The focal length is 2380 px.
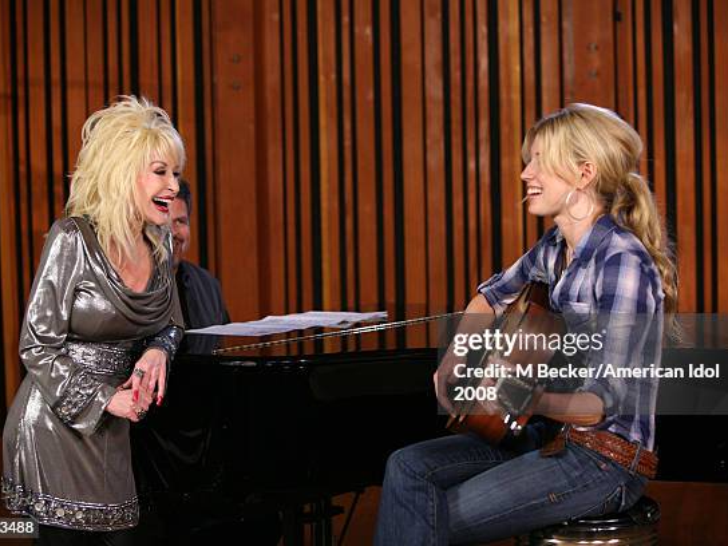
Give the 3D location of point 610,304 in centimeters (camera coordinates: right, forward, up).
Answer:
(48, 462, -6)

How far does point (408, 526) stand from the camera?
4.81m

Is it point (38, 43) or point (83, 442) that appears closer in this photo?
point (83, 442)

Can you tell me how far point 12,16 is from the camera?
39.3 feet

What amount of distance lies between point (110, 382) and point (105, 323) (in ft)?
0.49

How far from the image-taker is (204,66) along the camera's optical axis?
38.6 ft

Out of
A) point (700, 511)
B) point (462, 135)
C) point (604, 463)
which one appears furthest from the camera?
point (462, 135)

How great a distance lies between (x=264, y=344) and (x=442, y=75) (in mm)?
5259

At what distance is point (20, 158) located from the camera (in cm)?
1196

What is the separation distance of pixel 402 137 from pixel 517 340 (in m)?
6.89

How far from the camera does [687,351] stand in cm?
661

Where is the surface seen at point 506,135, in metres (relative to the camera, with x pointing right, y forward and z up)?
(0.68, 11.40, 0.66)

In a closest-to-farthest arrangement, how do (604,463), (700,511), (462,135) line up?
(604,463)
(700,511)
(462,135)

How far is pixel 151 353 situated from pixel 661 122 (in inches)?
244

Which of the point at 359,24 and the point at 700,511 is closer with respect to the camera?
the point at 700,511

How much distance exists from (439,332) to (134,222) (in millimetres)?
1922

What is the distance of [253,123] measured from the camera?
38.4ft

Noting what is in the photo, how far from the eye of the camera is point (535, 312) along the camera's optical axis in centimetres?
482

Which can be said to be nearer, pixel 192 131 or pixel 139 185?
pixel 139 185

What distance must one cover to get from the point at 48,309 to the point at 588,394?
1.19 m

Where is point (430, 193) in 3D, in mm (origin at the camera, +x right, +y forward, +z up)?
(321, 11547, 386)

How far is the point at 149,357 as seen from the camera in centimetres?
517

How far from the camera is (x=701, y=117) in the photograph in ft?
36.2
